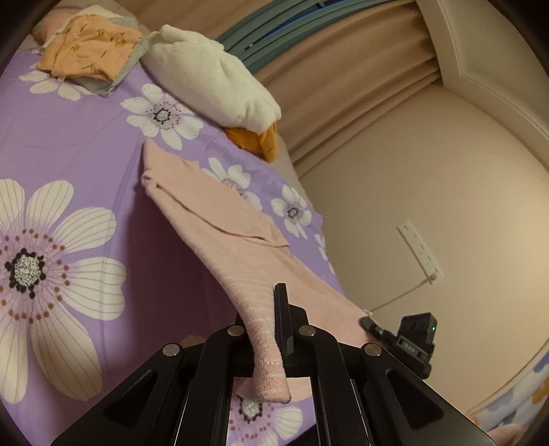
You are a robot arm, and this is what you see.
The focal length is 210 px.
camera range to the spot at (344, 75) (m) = 1.15
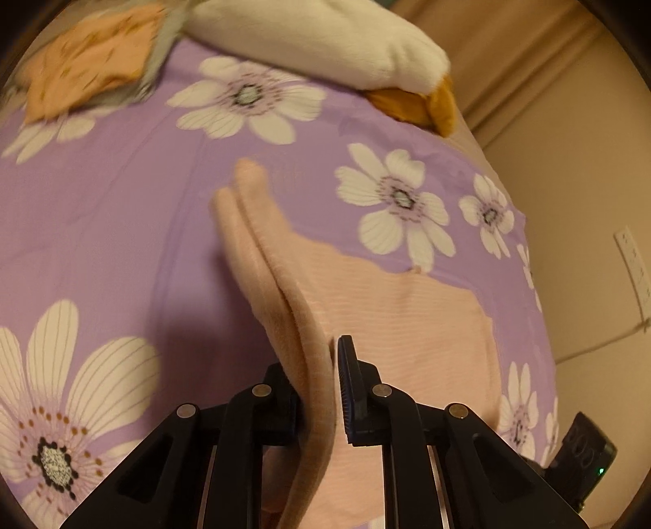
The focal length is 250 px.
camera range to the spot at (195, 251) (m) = 0.19
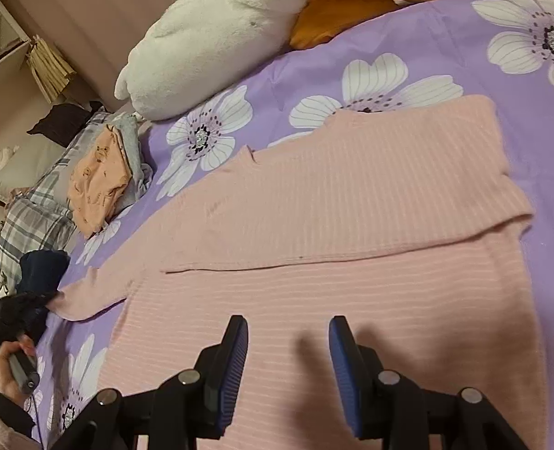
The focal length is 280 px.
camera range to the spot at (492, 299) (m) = 0.11
